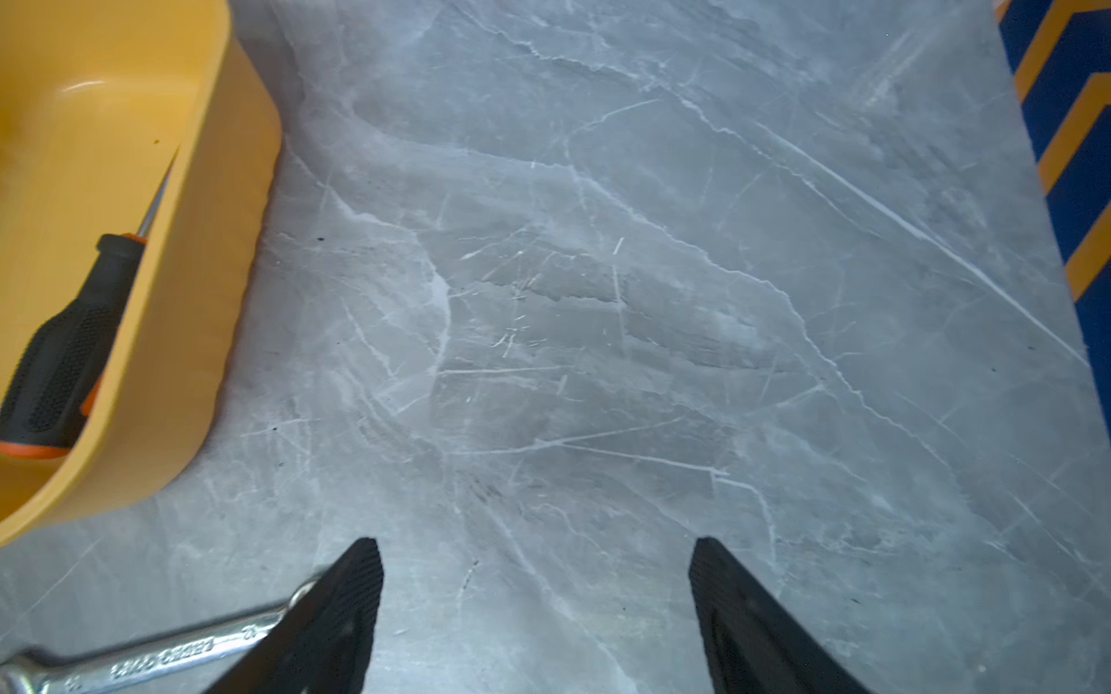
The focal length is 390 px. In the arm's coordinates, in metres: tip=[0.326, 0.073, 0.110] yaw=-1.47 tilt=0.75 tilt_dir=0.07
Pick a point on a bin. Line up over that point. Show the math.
Bin: at (198, 301)
Going straight down, the gripper lands at: (534, 509)
Gap right in the picture ≈ -0.147 m
Gap up in the picture ≈ 0.084 m
Picture right, in the arm's axes = (cos(yaw), sin(yaw)) = (cos(-1.47), sin(-1.47)) = (0.101, -0.995)
Picture up, in the arm's axes = (-sin(yaw), cos(yaw)) = (0.995, 0.101)
Move = gap right × picture right + gap up × picture up = -0.147 × (0.101, -0.995) + 0.084 × (0.995, 0.101) = (0.069, 0.155) m
Target = tip + move = (0.326, 0.073) + (0.069, 0.155) = (0.395, 0.228) m
Distance to move = √(0.069² + 0.155²) = 0.170 m
Lined up to begin with (within 0.02 m)? 0.170 ≥ 0.02, so no
